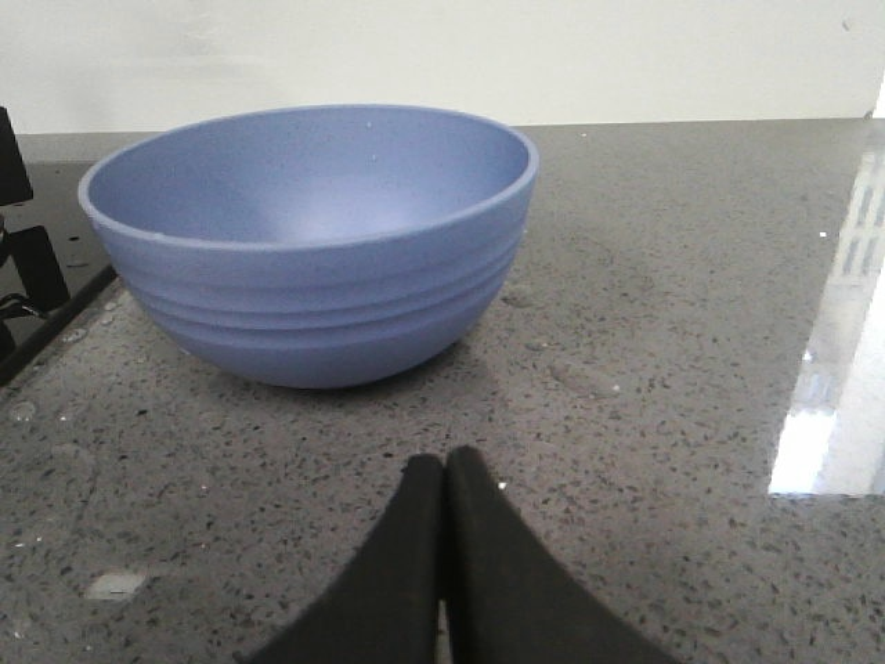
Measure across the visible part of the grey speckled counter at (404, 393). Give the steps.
True size ~ 27.0 cm
Opposite edges: (15, 393), (791, 393)
Apparent size = 791 - 15 = 776 px
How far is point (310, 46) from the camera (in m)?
0.53
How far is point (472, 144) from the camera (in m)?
0.26
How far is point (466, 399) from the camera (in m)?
0.23
